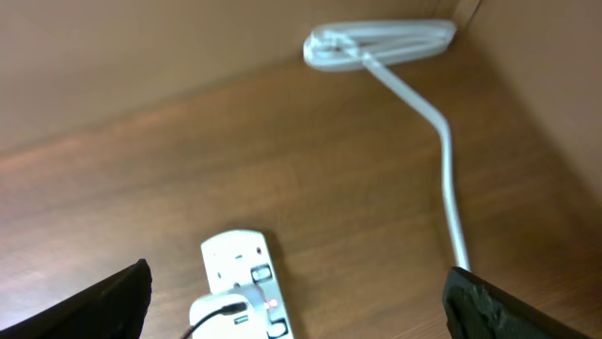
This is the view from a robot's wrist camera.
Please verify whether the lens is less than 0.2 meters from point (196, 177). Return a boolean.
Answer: False
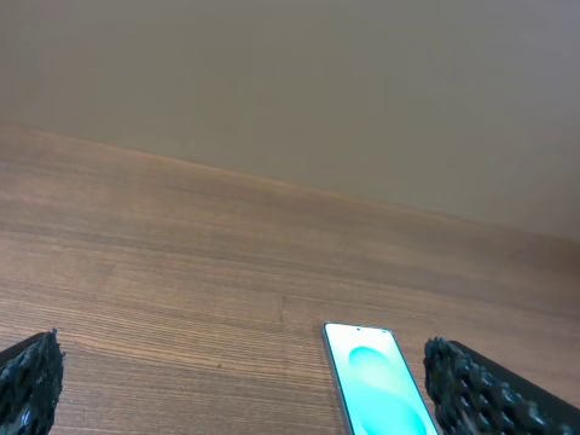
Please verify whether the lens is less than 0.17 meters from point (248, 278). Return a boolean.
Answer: False
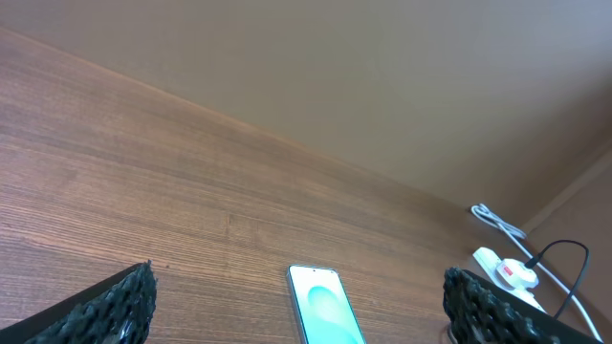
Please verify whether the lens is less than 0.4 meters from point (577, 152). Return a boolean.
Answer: False
